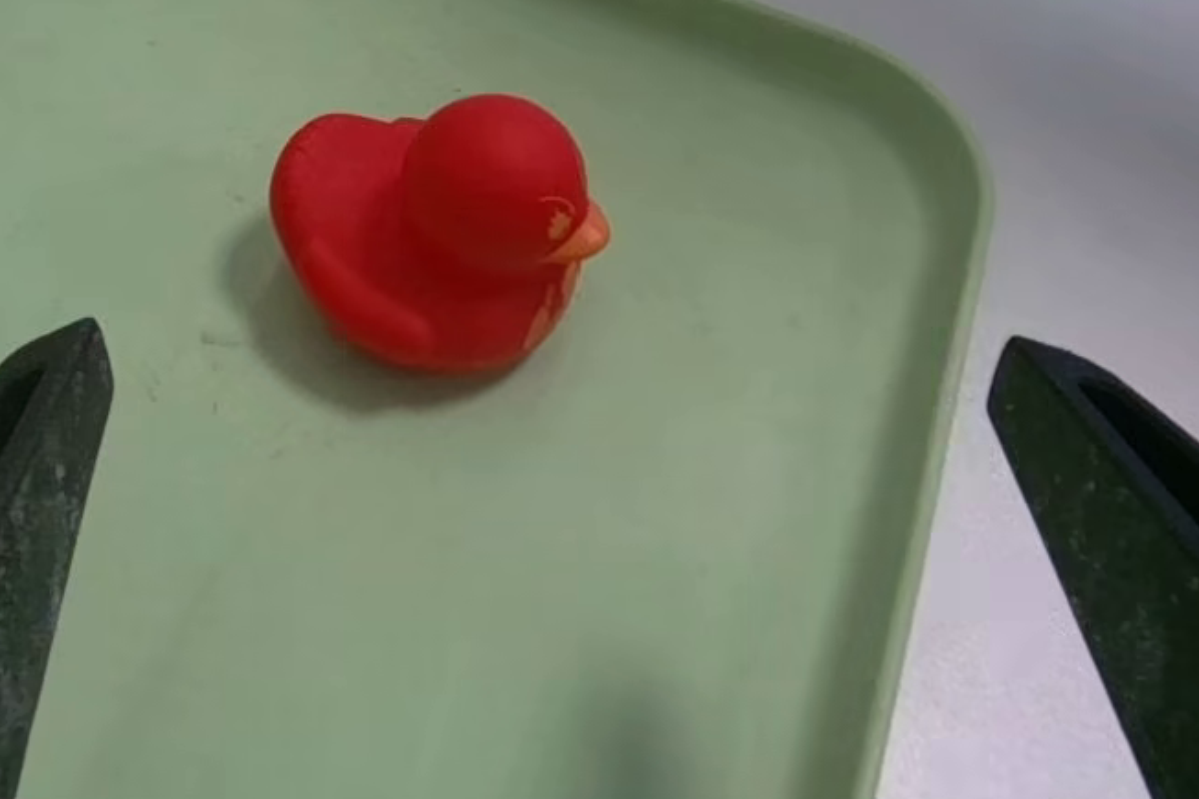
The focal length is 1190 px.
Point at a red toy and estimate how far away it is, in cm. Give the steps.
Position in the image: (439, 228)
Edge pixels: (289, 257), (603, 217)
Apparent span = √((603 − 289)² + (257 − 217)²) = 317 px
Real span ≈ 4.8 cm
Distance from the camera = focal length × real span / apparent span = 1190 × 4.8 / 317 = 18.0 cm
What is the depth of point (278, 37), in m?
0.230
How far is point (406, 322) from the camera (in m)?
0.180
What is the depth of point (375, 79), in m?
0.227
